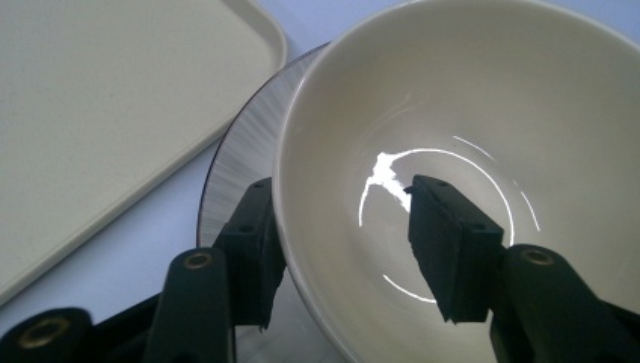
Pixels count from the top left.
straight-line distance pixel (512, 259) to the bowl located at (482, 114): 6.8 cm
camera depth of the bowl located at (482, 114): 11.4 cm
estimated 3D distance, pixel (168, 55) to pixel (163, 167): 6.9 cm
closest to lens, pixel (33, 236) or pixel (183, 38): pixel (33, 236)
